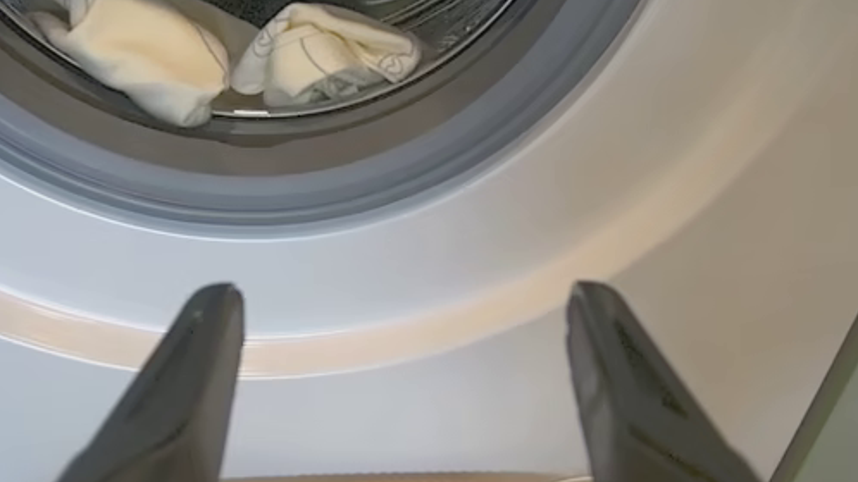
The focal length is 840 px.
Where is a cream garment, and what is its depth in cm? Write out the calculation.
Position in the image: (321, 57)
Opposite edges: (236, 59), (420, 45)
Size in pixels = √((420 − 236)² + (59 − 45)²) = 185 px
Real size ≈ 9.4 cm
Depth = focal length × real size / size in pixels = 840 × 9.4 / 185 = 42.7 cm
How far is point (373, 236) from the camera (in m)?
0.400
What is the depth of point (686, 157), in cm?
37.4
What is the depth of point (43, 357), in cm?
41.0
